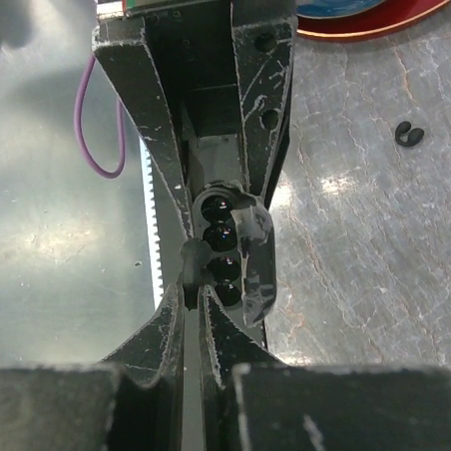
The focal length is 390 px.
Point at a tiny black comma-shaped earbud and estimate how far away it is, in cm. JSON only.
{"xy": [415, 135], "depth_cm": 38.3}
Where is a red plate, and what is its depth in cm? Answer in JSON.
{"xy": [393, 15], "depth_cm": 40.0}
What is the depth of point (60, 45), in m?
0.573
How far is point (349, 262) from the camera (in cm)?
40.4
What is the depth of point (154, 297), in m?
0.477
